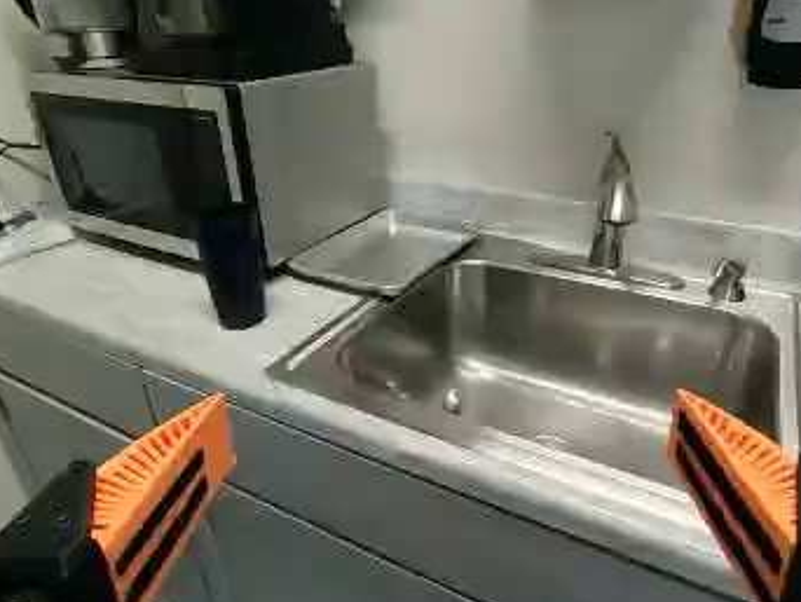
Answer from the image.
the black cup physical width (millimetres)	81
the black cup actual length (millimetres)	176
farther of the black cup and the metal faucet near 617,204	metal faucet
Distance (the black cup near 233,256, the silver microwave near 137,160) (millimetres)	313
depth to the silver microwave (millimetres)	921
